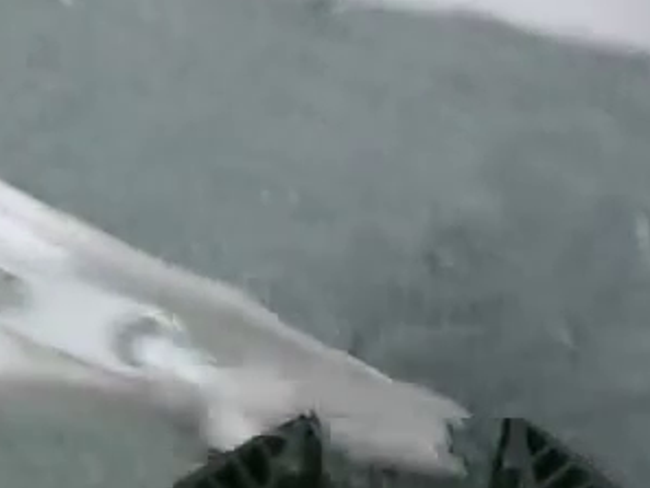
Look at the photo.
Input: Find which of the surface at [524, 484] and the surface at [609, 311] lies farther from the camera.
Output: the surface at [609, 311]
Input: Find which of the surface at [592, 7] and the surface at [541, 373] lies farther from the camera.
Output: the surface at [592, 7]
Input: The surface at [504, 123] — depth? No need to be exact.
Output: 41cm
